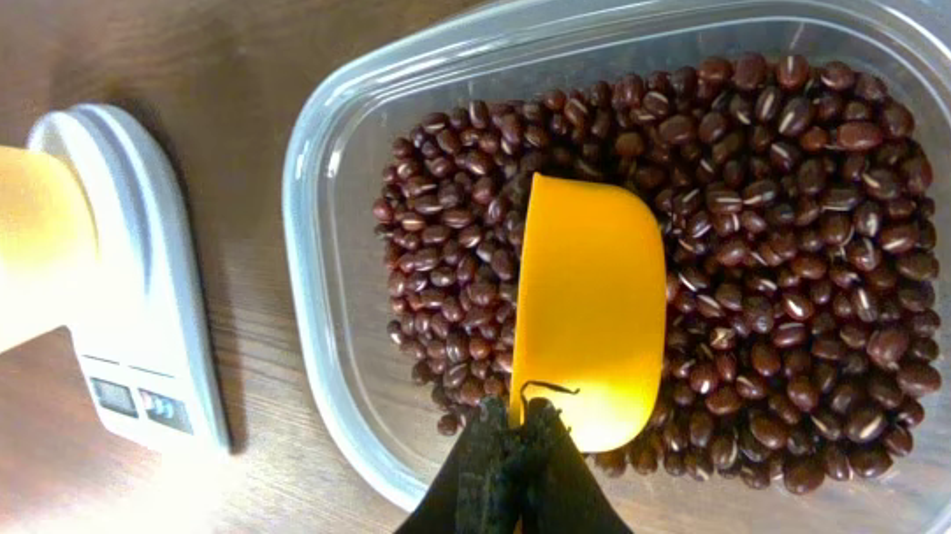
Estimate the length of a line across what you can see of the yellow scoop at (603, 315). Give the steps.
Actual size ~ 3.0 cm
Edge pixels: (517, 309), (662, 320)
Size in the image = sqrt((662 - 517)**2 + (320 - 309)**2) = 145 px
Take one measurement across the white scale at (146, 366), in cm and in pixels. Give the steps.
Actual size ~ 21.5 cm
Edge pixels: (90, 106), (169, 450)
Size in the image = sqrt((169 - 90)**2 + (450 - 106)**2) = 353 px
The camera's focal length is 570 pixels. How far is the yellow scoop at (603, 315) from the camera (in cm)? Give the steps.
Depth = focal length * actual size / size in the image = 570 * 3.0 / 145 = 11.8 cm
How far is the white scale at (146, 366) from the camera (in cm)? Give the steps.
Depth = focal length * actual size / size in the image = 570 * 21.5 / 353 = 34.7 cm
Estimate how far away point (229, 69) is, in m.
0.294
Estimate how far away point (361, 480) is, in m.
0.277
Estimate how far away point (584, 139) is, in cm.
14.2
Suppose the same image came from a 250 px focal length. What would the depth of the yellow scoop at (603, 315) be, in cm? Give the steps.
Depth = focal length * actual size / size in the image = 250 * 3.0 / 145 = 5.2 cm
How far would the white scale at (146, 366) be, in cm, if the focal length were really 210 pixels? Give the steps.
Depth = focal length * actual size / size in the image = 210 * 21.5 / 353 = 12.8 cm
